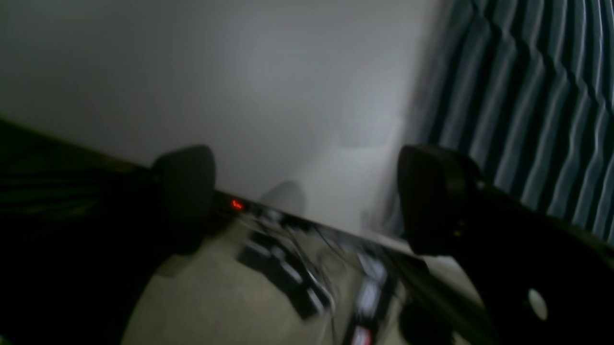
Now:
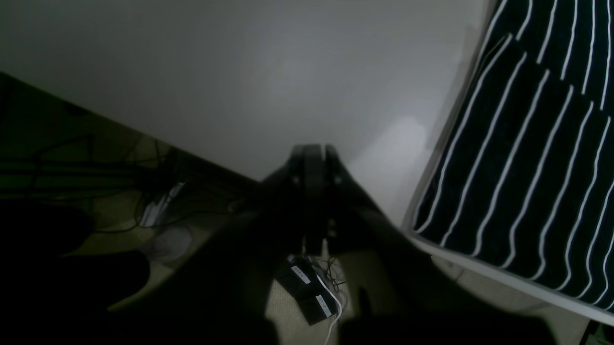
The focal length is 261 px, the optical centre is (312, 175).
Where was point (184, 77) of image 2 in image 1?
[137, 76]
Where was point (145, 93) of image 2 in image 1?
[94, 96]
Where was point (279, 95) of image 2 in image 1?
[242, 92]
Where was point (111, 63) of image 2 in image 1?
[54, 63]
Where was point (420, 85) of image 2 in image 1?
[392, 76]
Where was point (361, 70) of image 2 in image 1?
[329, 62]
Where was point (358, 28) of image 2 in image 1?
[323, 17]
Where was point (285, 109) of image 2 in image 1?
[248, 107]
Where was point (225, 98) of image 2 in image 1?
[183, 98]
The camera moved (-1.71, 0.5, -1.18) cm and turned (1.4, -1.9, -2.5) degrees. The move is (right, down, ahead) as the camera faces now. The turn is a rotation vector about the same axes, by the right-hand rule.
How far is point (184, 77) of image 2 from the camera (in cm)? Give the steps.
Same point in image 1: (137, 76)
Lens distortion: small
Without the rotation = (137, 76) rotated by (-1.4, 1.9, 2.5) degrees = (155, 78)
Shift in x = 155 - 184 = -29 px
Pixels from centre = 155 - 312 = -157 px
Depth = (focal length * move right - pixels from centre * move ahead) / shift = (261 * (-1.71) - (-157) * (-1.18)) / (-29) = (-446.31 - 185.26) / (-29) = -631.57 / (-29) = 21.8 cm
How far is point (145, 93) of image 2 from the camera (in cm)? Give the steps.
Same point in image 1: (94, 96)
Lens distortion: small
Without the rotation = (94, 96) rotated by (-1.4, 1.9, 2.5) degrees = (113, 96)
Shift in x = 113 - 145 = -32 px
Pixels from centre = 113 - 312 = -199 px
Depth = (focal length * move right - pixels from centre * move ahead) / shift = (261 * (-1.71) - (-199) * (-1.18)) / (-32) = (-446.31 - 234.82) / (-32) = -681.13 / (-32) = 21.3 cm
